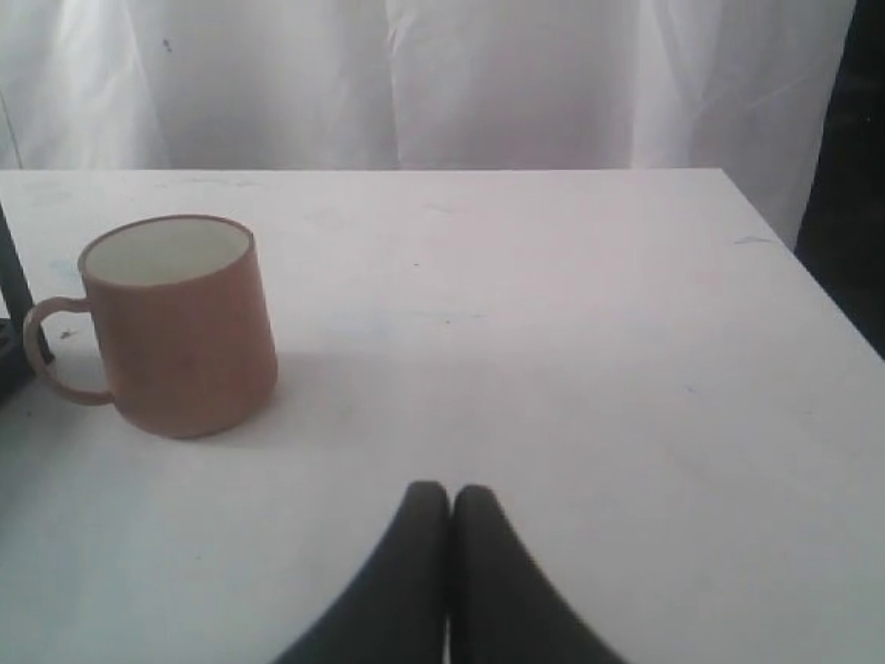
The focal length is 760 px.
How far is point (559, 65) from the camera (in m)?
0.760
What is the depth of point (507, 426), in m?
0.399
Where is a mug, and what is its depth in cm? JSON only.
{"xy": [175, 301], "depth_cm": 34.7}
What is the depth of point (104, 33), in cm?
73.9
